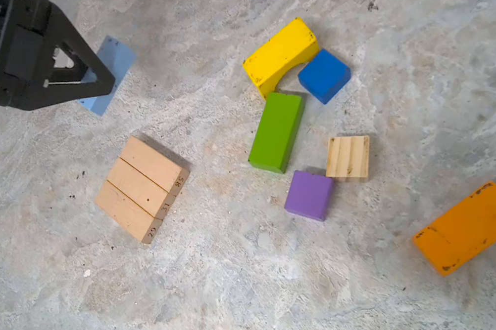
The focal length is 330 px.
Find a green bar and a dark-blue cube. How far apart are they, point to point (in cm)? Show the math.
Green bar: pixel (276, 132), depth ≈ 27.3 cm
Dark-blue cube: pixel (323, 75), depth ≈ 26.7 cm
Offset in the image plane ≈ 5.6 cm
Depth offset = 27.3 − 26.7 = 0.6 cm
Total distance = √(offset in the image plane² + depth offset²) = √(5.6² + 0.6²) = 5.6 cm
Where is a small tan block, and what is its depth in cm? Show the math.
Location: (348, 156)
Edges: (346, 179), (349, 136)
Apparent size = √((349 − 346)² + (179 − 136)²) = 43 px
True size ≈ 3.0 cm
Depth = focal length × true size / apparent size = 330 × 3.0 / 43 = 23.0 cm
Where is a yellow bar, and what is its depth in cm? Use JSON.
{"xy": [278, 54], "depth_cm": 27.2}
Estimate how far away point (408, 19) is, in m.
0.266
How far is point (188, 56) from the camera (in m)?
0.349
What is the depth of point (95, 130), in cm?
38.0
